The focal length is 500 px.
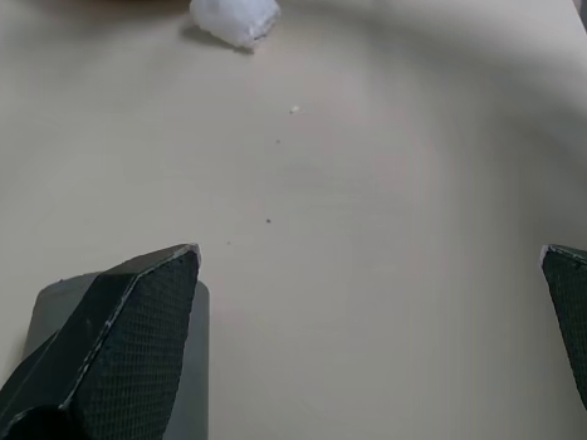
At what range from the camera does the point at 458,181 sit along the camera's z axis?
0.240 metres

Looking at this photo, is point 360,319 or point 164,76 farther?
point 164,76

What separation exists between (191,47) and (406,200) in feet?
0.578

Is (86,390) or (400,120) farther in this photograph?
(400,120)

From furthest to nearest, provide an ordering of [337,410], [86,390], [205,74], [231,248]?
1. [205,74]
2. [231,248]
3. [337,410]
4. [86,390]

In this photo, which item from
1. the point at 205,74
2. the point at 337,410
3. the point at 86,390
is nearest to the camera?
the point at 86,390

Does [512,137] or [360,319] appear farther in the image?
[512,137]

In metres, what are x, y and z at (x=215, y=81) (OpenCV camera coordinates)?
(-0.046, -0.082, 0.296)

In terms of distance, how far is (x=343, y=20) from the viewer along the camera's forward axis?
334 millimetres

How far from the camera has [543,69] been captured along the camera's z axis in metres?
0.299

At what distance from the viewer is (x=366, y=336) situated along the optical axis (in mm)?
191

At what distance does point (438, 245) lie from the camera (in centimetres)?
21.7

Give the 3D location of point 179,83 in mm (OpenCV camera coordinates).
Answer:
(-67, -80, 295)

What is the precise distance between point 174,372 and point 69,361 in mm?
27

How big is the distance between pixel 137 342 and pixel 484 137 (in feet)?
0.766

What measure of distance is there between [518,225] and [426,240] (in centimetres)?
4.5

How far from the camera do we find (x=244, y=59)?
0.309 m

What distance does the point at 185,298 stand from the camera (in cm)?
9.6

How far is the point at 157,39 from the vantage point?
323mm

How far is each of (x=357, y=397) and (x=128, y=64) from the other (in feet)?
0.789

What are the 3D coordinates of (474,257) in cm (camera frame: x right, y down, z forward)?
(7.9, 1.6, 21.2)

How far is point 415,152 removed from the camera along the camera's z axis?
0.832 feet

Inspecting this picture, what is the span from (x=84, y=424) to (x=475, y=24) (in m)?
0.349
